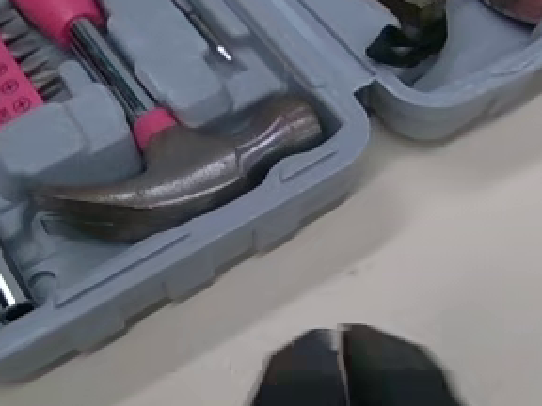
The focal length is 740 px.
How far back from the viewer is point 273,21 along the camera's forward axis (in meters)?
0.218

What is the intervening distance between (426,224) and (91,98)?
97 mm

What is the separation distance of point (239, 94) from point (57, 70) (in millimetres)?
55

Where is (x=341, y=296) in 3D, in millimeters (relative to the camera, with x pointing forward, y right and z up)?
(184, 18, -24)

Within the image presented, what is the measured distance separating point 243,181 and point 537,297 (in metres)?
0.079

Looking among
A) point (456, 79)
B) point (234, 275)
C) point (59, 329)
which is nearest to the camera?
point (59, 329)

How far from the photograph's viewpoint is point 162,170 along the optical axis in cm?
19.1

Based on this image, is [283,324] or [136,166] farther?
[136,166]

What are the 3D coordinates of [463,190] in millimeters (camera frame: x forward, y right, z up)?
(201, 52, 3)

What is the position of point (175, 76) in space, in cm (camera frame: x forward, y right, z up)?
(21.0, -2.6, 3.5)

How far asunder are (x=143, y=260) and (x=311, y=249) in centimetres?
4.5

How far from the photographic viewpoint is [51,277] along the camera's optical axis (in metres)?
0.182

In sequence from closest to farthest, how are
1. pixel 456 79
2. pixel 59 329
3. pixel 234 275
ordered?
1. pixel 59 329
2. pixel 234 275
3. pixel 456 79

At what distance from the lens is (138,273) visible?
0.174 meters

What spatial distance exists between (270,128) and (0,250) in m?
0.076

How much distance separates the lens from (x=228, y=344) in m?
0.177

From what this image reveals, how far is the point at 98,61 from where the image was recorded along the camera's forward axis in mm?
217

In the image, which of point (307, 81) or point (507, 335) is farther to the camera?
point (307, 81)

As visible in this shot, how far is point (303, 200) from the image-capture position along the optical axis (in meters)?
0.187

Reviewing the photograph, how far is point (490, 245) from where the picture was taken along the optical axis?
0.192 metres

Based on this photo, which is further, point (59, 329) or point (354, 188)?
point (354, 188)

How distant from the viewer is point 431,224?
7.69 inches

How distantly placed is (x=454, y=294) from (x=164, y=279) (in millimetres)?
72
